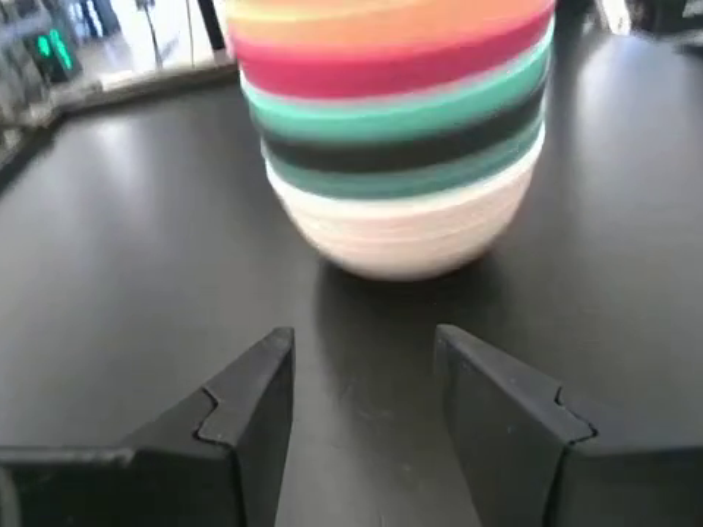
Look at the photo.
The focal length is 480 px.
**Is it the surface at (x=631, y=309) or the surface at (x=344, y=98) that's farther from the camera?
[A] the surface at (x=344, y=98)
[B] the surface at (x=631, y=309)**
[B]

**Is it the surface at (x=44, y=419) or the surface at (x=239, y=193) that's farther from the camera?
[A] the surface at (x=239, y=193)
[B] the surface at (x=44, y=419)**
[A]

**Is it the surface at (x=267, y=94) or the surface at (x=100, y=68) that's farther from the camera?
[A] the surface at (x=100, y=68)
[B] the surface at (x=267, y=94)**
[A]

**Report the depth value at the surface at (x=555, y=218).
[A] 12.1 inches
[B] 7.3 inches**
[A]

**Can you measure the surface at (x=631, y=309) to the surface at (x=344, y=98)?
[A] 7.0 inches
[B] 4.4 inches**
[A]

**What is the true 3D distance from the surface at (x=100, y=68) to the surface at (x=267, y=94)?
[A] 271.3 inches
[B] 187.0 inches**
[B]

